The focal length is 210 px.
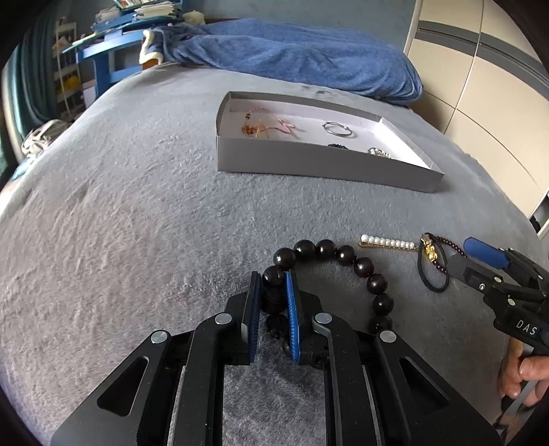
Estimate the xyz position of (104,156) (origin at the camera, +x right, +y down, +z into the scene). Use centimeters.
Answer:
(-20.3, -8.3, 18.1)

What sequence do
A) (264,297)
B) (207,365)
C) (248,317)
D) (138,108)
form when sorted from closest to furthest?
(207,365) < (248,317) < (264,297) < (138,108)

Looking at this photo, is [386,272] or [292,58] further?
[292,58]

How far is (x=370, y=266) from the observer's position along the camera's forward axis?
0.418ft

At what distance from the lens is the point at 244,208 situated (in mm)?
161

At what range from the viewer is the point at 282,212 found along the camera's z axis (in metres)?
0.164

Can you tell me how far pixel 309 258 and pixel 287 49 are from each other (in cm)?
97.4

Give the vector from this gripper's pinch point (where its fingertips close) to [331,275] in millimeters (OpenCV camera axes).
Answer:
(37, -3, 1)

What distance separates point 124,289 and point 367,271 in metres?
0.154

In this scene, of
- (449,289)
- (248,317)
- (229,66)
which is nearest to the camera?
(248,317)

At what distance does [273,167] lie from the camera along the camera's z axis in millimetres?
188

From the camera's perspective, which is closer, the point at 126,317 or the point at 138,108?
the point at 126,317

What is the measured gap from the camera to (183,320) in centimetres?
9.7

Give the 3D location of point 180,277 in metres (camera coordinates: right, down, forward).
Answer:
(-0.056, 0.030, 0.115)

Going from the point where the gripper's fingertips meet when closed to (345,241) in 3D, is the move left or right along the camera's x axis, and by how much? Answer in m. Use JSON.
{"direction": "right", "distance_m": 0.054}

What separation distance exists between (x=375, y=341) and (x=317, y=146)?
0.159 metres

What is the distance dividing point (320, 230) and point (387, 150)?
252 millimetres

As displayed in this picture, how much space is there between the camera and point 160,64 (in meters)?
0.573

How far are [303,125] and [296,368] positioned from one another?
0.312 meters

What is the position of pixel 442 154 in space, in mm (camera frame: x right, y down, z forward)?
(468, -201, 424)

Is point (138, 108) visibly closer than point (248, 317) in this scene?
No

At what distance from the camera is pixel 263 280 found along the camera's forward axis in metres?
0.115

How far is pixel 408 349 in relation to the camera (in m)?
0.054

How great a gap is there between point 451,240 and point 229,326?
0.803 ft

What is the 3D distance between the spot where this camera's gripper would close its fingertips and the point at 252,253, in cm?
2.3

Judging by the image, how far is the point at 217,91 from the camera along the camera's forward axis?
0.402 metres

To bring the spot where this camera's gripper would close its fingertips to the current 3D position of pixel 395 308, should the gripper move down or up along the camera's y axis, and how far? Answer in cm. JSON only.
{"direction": "down", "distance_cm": 2.1}
